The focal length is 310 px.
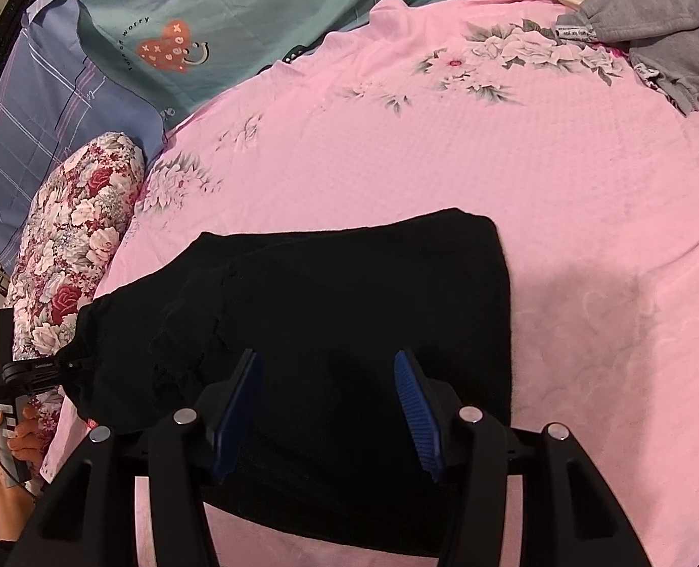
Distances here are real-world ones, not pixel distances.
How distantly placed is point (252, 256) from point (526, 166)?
22.5 cm

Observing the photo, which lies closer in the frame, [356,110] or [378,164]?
[378,164]

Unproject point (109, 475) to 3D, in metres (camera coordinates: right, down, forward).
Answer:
(-0.054, 0.046, 0.045)

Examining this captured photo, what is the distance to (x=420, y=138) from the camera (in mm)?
261

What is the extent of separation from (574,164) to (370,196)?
17.2 centimetres

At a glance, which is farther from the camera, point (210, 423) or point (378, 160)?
point (378, 160)

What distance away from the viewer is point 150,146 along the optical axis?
22.22 inches

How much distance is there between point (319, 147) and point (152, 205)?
1.244ft

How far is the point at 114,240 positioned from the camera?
498mm

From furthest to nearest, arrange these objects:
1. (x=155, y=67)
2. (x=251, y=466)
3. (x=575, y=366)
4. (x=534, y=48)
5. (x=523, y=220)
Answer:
(x=155, y=67), (x=534, y=48), (x=523, y=220), (x=251, y=466), (x=575, y=366)

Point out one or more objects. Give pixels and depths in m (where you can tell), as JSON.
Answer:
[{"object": "pants", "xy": [334, 302], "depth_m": 0.189}, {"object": "teal sheet", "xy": [284, 9]}]

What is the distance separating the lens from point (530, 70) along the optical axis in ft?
0.799

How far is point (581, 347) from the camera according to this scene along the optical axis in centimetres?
12.3

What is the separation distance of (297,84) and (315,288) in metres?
0.394

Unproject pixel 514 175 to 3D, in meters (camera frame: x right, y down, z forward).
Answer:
(0.122, -0.078, 0.196)

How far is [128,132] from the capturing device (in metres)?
0.548

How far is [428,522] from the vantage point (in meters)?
0.109

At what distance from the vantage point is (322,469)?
0.457 ft
